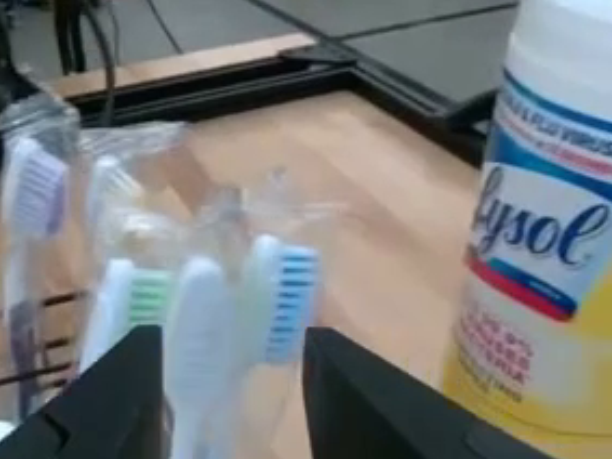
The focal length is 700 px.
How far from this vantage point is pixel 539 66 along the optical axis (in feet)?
0.814

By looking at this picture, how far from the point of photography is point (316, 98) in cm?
71.1

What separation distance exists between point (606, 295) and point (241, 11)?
3.754 meters

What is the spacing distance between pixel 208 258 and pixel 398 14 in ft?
12.824

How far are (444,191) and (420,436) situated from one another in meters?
0.499

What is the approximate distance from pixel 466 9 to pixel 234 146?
355.3 cm

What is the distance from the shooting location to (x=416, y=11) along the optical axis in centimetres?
388.9

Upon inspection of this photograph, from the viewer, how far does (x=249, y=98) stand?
68.4 cm

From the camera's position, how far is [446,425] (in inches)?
2.99

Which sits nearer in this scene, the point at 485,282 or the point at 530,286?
the point at 530,286

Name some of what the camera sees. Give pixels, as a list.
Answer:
- holder [16, 382]

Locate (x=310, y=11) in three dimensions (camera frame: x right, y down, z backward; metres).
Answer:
(0.009, -1.169, -3.859)

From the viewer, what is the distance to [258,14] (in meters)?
3.753

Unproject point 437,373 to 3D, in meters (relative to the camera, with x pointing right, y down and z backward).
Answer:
(0.068, 0.077, -0.398)

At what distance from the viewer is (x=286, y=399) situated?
1.197 feet

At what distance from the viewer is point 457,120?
607mm

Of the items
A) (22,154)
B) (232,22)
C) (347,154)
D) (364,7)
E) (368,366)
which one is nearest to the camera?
(368,366)

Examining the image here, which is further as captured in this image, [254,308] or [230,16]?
[230,16]
